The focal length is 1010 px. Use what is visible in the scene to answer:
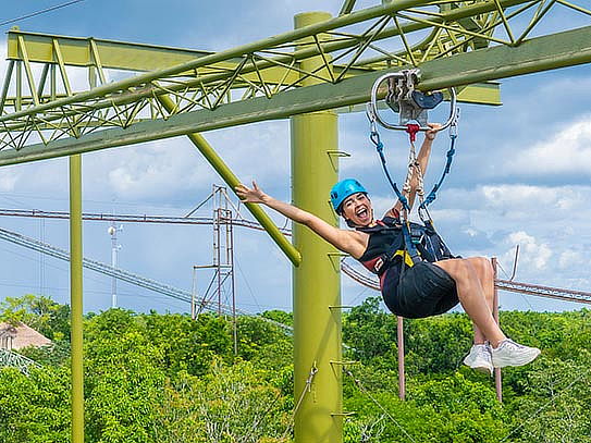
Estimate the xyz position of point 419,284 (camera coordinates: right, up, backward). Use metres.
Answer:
(0.59, -0.30, -4.77)

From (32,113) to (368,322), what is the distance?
2113cm

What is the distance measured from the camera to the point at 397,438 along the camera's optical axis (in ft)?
67.8

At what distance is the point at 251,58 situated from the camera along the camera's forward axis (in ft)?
21.9

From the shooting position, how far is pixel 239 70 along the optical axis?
6.73m

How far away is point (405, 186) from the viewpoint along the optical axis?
508 centimetres

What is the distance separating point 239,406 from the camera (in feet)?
54.6

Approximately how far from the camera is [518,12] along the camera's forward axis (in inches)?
212

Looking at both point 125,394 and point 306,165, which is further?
point 125,394

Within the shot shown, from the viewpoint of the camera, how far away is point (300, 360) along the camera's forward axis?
9.07m

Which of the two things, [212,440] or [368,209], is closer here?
[368,209]

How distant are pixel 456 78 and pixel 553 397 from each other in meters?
13.3

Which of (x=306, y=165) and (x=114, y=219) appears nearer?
(x=306, y=165)

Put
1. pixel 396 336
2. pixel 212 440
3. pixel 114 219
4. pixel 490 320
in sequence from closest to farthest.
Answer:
1. pixel 490 320
2. pixel 212 440
3. pixel 396 336
4. pixel 114 219

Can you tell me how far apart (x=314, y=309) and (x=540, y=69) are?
4236mm

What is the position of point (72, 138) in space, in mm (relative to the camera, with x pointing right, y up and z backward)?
(-2025, 751, -9152)

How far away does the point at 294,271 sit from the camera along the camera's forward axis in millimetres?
9086

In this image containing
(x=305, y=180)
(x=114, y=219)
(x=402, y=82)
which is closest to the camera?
(x=402, y=82)

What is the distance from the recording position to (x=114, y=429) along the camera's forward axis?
16.6m

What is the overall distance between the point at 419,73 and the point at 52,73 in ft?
16.8

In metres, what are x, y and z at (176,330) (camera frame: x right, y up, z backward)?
(-3.35, -3.08, -28.51)

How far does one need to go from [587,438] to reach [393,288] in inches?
497

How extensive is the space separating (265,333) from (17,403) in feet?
46.9
